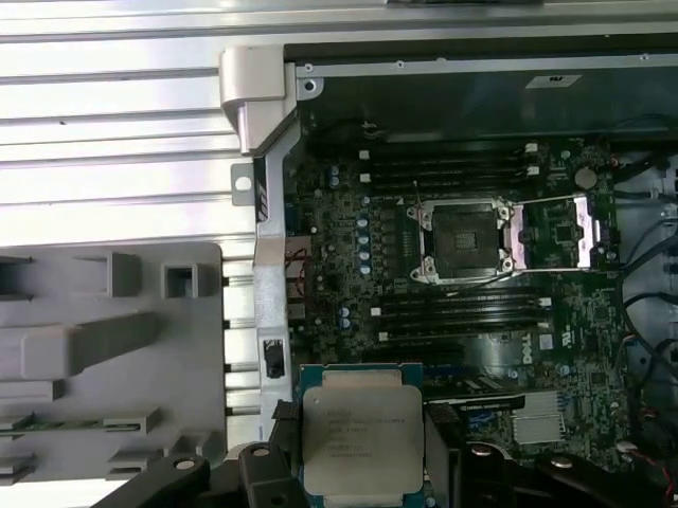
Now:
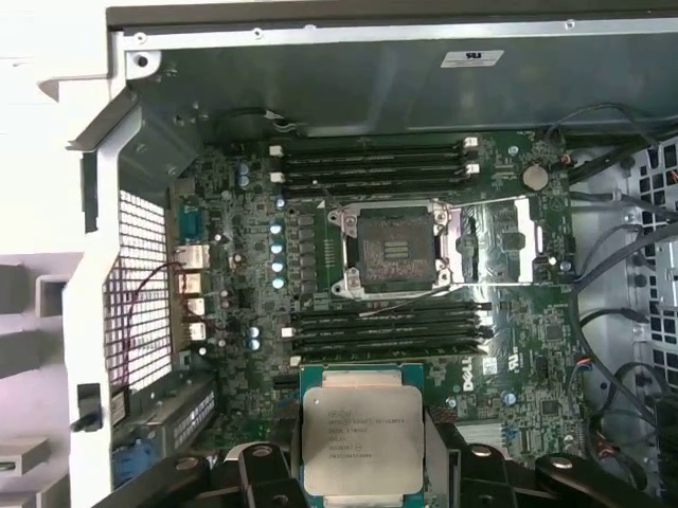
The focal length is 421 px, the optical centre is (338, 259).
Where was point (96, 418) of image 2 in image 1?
[280, 367]
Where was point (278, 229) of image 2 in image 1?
[365, 222]
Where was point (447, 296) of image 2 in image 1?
[509, 281]
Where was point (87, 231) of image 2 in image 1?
[257, 221]
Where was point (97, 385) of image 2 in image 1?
[280, 341]
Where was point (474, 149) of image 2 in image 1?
[534, 154]
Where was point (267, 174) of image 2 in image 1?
[354, 174]
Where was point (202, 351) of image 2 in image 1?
[301, 329]
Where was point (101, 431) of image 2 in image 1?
[283, 378]
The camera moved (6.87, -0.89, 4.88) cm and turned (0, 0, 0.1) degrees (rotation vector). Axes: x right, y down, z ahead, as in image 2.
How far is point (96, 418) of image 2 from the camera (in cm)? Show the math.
Same point in image 1: (280, 367)
Lens distortion: small
With the camera's turn undone = (280, 367) rotated by (0, 0, -0.1) degrees = (280, 367)
Parallax in x = 280 - 96 = 184 px
Pixels from centre = 280 - 338 = -58 px
Depth = (focal length * move right - pixels from centre * move ahead) / parallax = (421 * 6.87 - (-58) * 4.88) / 184 = (2892.27 - (-283.04)) / 184 = 3175.31 / 184 = 17.3 cm
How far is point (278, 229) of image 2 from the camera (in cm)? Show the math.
Same point in image 1: (365, 222)
Lens distortion: small
With the camera's turn undone = (365, 222) rotated by (0, 0, -0.1) degrees = (365, 222)
Parallax in x = 365 - 278 = 87 px
Pixels from centre = 365 - 338 = 27 px
Depth = (focal length * move right - pixels from centre * move ahead) / parallax = (421 * 6.87 - 27 * 4.88) / 87 = (2892.27 - 131.76) / 87 = 2760.51 / 87 = 31.7 cm
